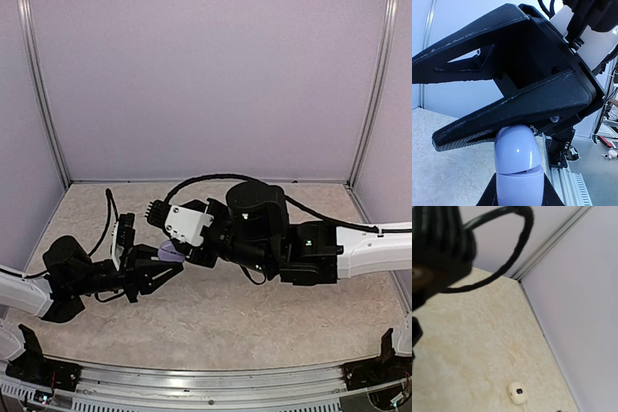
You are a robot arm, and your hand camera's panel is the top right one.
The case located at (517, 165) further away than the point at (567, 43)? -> nope
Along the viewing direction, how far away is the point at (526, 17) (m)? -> 0.086 metres
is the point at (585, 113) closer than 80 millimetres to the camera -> nope
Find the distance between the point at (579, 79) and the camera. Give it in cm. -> 7.9 centimetres
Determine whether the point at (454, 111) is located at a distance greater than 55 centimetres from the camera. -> yep
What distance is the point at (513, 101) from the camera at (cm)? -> 6.8 centimetres
